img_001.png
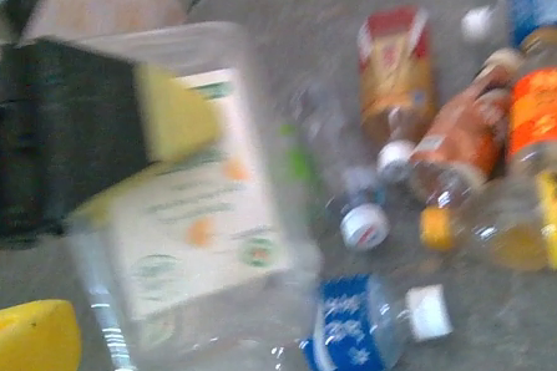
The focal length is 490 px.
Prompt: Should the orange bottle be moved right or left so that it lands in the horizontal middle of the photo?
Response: left

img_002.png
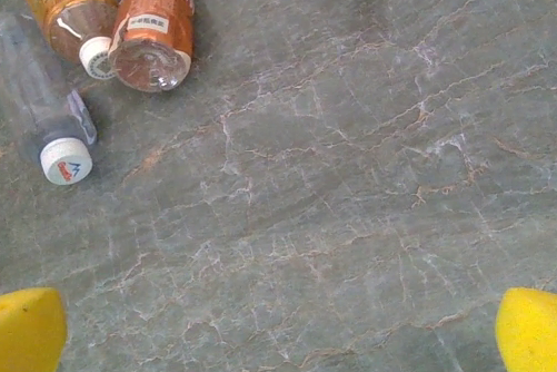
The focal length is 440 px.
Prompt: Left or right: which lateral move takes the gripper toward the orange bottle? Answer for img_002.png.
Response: left

